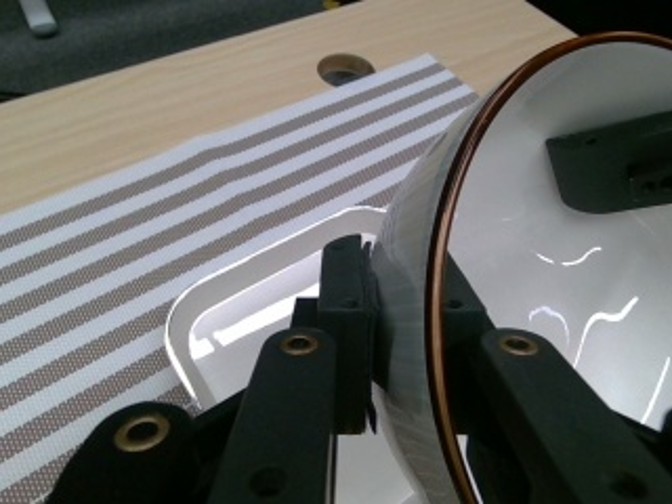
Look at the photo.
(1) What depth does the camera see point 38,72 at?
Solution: approximately 1268 mm
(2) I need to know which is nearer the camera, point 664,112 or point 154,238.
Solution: point 664,112
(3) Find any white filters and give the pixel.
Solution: I don't see any white filters in this image.
